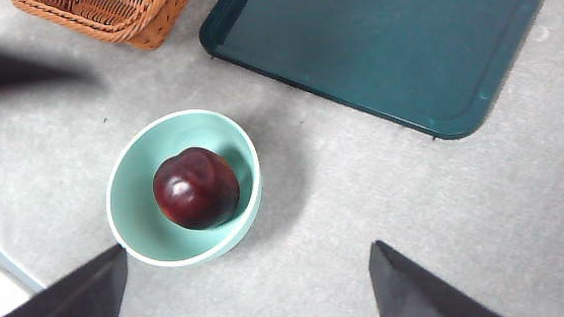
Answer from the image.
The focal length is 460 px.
Would turning the camera left swing it toward or away from the plum?
toward
Is the plum lost if only the right half of the frame is kept?
yes
